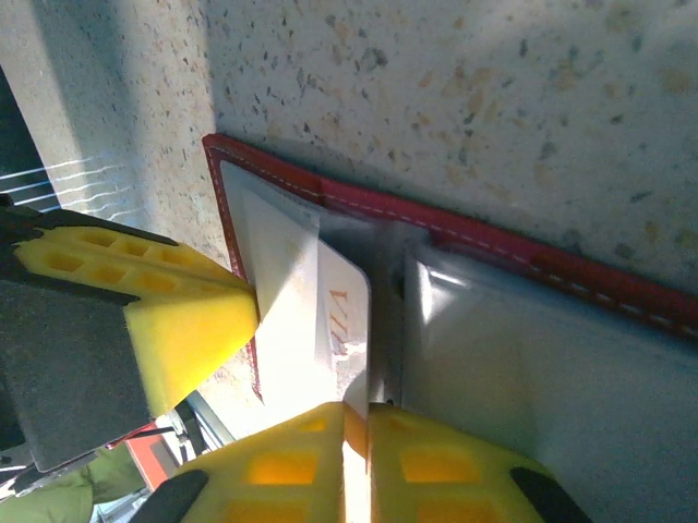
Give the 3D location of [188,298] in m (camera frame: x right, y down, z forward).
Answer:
(-0.043, 0.009, 0.114)

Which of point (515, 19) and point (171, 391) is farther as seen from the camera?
point (171, 391)

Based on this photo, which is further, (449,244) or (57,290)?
(57,290)

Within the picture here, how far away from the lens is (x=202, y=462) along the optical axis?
2.60 inches

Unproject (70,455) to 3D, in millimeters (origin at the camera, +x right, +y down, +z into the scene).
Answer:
(-74, 51, 112)

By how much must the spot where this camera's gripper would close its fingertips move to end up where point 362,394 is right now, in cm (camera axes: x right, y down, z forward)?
(0.1, -0.7, -0.3)

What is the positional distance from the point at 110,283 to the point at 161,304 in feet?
0.048

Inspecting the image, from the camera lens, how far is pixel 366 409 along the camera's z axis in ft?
0.287

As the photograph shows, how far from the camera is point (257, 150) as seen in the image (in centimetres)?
10.4

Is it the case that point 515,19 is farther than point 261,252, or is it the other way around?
point 261,252

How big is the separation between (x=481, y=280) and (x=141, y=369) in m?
0.088

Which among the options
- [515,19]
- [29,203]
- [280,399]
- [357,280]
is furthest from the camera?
[29,203]

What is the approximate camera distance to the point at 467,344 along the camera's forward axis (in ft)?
0.227

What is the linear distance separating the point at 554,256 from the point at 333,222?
0.137 ft

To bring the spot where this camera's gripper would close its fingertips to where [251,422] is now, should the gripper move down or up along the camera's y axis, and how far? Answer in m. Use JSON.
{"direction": "down", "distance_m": 0.046}

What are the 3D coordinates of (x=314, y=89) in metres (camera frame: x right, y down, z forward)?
(-0.007, -0.034, 0.083)

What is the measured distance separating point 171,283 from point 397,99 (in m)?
0.083

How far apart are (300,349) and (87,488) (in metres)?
1.186

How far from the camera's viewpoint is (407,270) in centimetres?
7.5

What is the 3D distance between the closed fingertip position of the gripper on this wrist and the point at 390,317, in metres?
0.027

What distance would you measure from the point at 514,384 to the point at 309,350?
0.058 m

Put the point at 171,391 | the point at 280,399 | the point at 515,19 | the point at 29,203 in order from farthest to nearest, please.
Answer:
the point at 29,203, the point at 280,399, the point at 171,391, the point at 515,19

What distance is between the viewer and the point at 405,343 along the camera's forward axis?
83 millimetres

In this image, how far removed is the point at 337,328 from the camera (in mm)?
93

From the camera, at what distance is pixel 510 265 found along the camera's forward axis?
0.062 metres

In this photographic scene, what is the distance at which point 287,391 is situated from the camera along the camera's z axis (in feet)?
0.454

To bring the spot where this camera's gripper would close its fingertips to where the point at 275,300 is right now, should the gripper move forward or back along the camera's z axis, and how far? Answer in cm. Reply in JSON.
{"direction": "forward", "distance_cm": 2.7}
